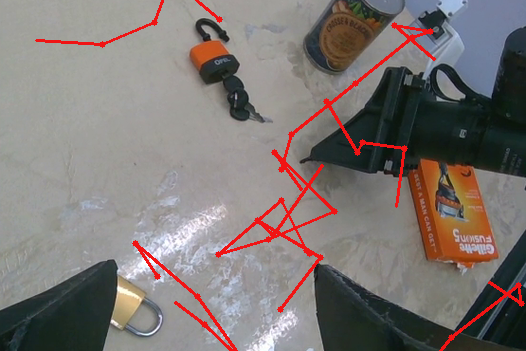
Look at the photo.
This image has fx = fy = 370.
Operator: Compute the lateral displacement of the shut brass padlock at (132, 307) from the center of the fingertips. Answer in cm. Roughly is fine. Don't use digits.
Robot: Left eight centimetres.
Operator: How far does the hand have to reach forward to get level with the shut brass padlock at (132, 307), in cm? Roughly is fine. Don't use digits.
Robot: Seven centimetres.
